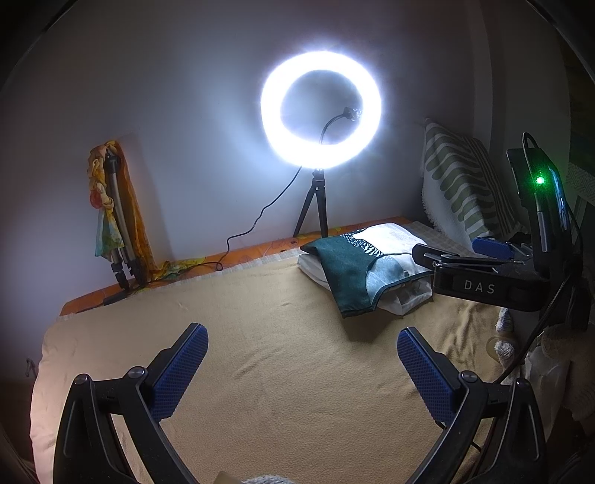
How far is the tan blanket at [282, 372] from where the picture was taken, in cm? 27.9 cm
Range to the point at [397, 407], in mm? 222 mm
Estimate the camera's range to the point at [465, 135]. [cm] 74.3 cm
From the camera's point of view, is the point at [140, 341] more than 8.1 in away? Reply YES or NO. YES
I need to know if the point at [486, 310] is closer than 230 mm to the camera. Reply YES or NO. NO
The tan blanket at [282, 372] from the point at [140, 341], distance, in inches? 10.0 in
